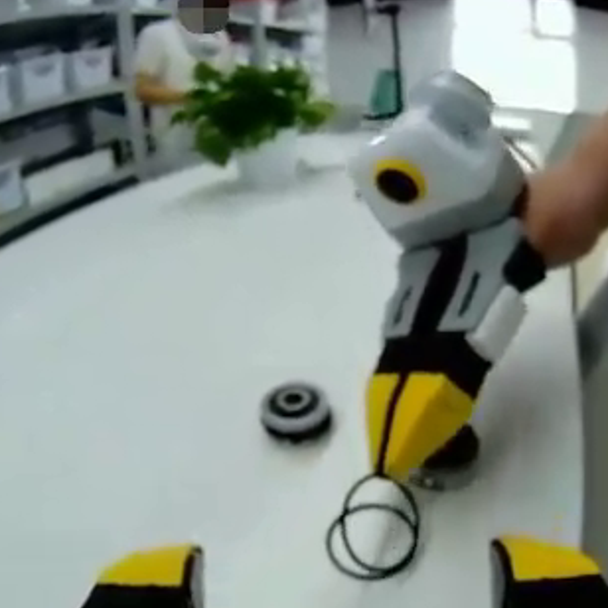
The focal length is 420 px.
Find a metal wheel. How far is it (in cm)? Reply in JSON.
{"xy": [293, 411], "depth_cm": 24.0}
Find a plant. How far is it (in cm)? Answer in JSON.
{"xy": [249, 105], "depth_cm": 73.5}
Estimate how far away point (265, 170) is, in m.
0.842
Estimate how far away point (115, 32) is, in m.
1.767
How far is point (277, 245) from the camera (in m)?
0.526
